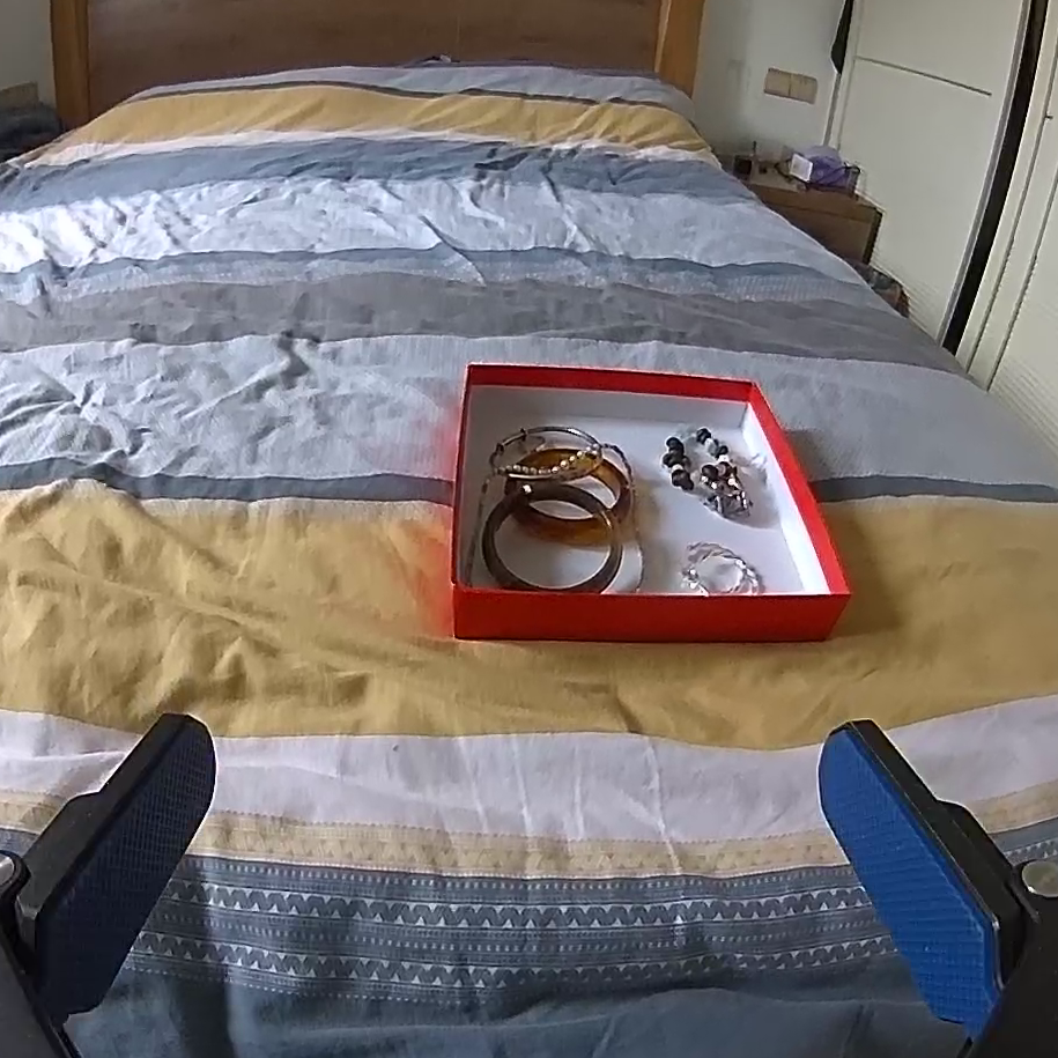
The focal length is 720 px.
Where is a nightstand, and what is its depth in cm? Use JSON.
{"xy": [838, 221], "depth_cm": 167.6}
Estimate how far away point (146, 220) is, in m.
0.85
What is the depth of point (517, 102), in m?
1.42
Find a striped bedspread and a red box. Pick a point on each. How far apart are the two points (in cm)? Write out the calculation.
Striped bedspread: pixel (511, 931), depth ≈ 22.6 cm
Red box: pixel (633, 409), depth ≈ 49.8 cm
Difference in the image plane ≈ 24.0 cm
Depth difference = 49.8 − 22.6 = 27.2 cm
Straight-line distance = √(difference in the image plane² + depth difference²) = √(24.0² + 27.2²) = 36.3 cm
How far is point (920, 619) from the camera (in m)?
0.37
